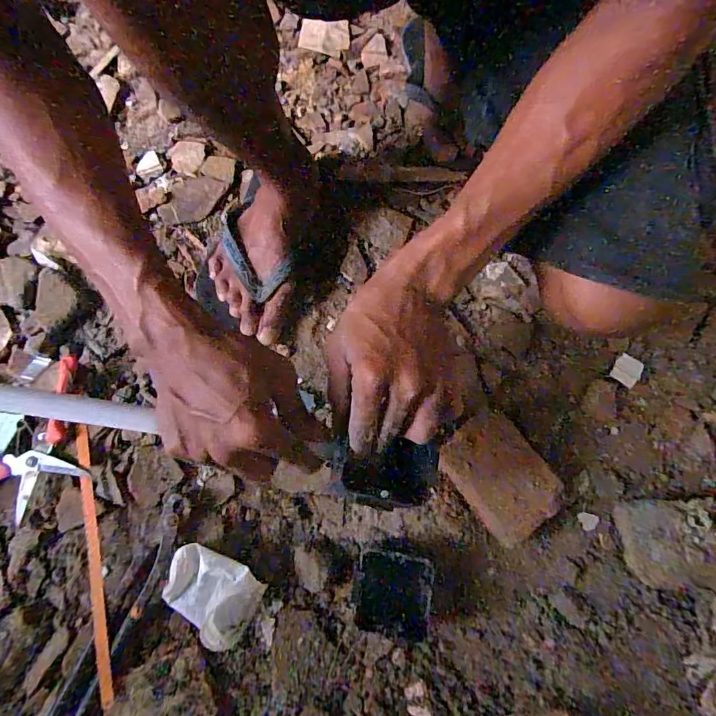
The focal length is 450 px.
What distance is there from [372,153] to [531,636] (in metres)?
0.577

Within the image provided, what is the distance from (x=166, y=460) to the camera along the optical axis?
478 millimetres

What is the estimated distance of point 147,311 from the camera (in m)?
0.283

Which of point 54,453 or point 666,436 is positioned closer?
point 54,453

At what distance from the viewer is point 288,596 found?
0.459 meters

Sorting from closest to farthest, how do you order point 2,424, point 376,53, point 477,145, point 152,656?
point 152,656
point 2,424
point 477,145
point 376,53

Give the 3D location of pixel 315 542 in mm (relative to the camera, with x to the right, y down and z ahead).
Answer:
(-46, 185, 470)

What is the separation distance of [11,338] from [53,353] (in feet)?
0.204

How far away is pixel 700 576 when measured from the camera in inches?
17.37

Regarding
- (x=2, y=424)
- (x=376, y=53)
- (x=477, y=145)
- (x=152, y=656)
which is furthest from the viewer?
(x=376, y=53)

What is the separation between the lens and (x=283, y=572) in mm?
466

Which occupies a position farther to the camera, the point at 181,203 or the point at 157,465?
the point at 181,203

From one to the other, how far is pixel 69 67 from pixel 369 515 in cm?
46.3

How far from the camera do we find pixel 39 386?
0.472 metres

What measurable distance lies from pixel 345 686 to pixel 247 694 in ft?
0.299

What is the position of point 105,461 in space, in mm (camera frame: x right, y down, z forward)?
(-275, 109, 474)

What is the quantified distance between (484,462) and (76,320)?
1.566 feet

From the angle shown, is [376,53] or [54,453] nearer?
[54,453]

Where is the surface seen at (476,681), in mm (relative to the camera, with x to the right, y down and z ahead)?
(106, 294, 446)

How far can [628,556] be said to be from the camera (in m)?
0.451

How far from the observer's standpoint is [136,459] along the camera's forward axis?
1.560 ft

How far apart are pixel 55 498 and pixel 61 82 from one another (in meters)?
0.408

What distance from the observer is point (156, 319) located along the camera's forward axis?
0.284 m
